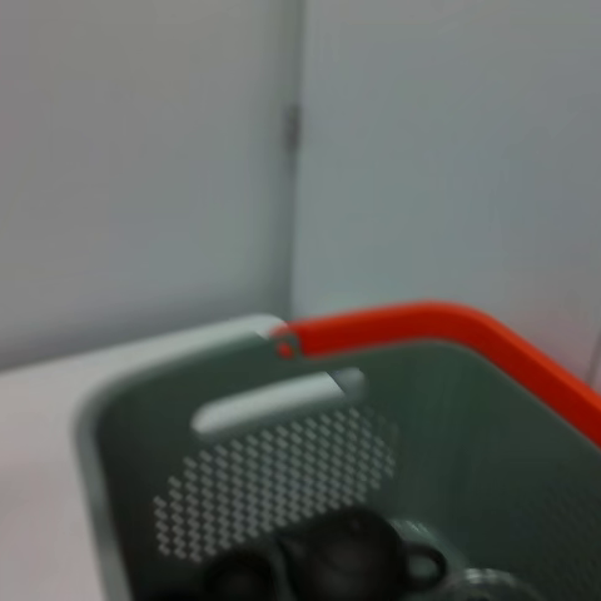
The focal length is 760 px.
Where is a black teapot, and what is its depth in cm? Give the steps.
Pixel: (351, 556)
Edge pixels: (283, 554), (441, 554)
Apparent size = 441 - 283 = 158 px
True size: about 10.8 cm
Distance from the camera = focal length * true size / apparent size = 760 * 10.8 / 158 = 51.9 cm
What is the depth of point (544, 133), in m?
0.440
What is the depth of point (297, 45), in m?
0.686
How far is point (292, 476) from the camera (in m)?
0.507
